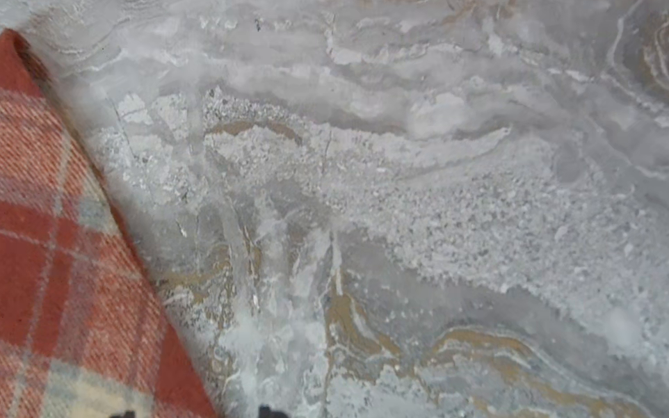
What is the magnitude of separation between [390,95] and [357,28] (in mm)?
31

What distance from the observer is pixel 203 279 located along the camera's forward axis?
0.180 metres

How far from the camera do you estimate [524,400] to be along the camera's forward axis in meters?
0.192

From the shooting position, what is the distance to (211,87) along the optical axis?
19.2 cm

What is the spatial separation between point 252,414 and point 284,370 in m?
0.019

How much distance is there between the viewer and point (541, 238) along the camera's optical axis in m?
0.202

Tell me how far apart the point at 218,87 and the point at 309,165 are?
5.0 cm

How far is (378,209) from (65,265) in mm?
127

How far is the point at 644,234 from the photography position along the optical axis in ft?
0.682

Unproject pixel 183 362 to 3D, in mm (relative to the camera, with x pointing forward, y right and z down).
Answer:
(171, -57, 54)

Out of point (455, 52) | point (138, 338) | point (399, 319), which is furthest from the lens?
point (455, 52)

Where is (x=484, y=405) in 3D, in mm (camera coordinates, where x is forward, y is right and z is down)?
(190, 49, 64)

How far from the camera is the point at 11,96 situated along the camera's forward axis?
158mm

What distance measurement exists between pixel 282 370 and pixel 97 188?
0.098 m

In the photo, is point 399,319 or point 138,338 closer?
point 138,338

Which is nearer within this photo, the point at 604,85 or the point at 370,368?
the point at 370,368

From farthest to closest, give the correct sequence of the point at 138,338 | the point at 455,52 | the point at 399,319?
the point at 455,52
the point at 399,319
the point at 138,338

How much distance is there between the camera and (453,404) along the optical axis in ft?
0.617

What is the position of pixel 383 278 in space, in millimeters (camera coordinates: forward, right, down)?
(191, 16, 24)

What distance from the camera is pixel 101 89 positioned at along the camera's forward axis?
0.607 feet

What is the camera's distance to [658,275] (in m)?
0.206

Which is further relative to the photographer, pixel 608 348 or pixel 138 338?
pixel 608 348

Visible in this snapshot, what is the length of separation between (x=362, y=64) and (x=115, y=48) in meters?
0.108
